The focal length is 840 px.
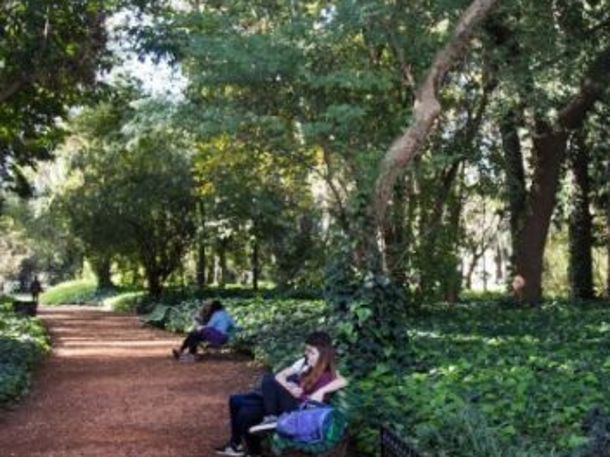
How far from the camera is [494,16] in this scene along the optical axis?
14838 mm

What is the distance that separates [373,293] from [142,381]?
4.43m

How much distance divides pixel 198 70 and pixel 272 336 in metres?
4.64

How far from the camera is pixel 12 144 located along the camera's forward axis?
917 inches

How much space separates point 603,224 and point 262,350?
56.3ft

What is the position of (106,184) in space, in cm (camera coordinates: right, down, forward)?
(-634, -142, 2828)

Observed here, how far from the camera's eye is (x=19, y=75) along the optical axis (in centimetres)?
1656

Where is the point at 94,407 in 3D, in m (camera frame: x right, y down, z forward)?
(-2.44, 2.11, 10.23)

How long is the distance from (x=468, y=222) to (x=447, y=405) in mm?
30158

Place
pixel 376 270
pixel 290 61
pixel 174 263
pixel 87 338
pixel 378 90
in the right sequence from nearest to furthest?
pixel 376 270 → pixel 290 61 → pixel 378 90 → pixel 87 338 → pixel 174 263

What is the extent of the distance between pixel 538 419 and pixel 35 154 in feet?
69.0

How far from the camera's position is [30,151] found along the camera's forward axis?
24178 mm

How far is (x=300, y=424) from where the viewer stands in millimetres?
6157

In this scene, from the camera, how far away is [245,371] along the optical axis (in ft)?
42.8

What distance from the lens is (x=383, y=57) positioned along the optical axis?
16.0m

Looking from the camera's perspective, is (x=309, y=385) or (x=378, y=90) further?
(x=378, y=90)

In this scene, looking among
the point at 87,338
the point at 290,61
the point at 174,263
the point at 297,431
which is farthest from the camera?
the point at 174,263

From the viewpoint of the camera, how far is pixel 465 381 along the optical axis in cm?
765

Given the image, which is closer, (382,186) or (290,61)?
(382,186)

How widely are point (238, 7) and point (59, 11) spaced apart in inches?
150

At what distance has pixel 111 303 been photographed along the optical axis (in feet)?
113

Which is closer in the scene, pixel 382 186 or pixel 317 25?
pixel 382 186

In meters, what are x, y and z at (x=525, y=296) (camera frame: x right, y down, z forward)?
(5.15, 1.60, 19.13)
